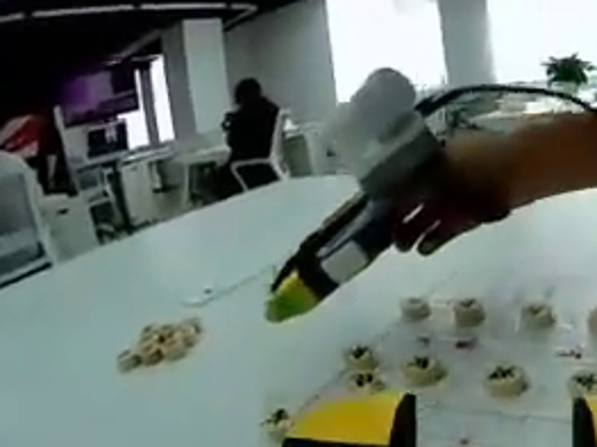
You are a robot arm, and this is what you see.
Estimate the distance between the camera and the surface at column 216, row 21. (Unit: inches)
260.8

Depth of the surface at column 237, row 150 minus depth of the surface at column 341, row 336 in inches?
127.6

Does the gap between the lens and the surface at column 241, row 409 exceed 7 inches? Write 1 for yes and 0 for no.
1

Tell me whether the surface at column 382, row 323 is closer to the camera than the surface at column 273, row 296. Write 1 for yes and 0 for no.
0

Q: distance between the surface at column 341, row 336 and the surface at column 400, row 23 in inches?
221.7

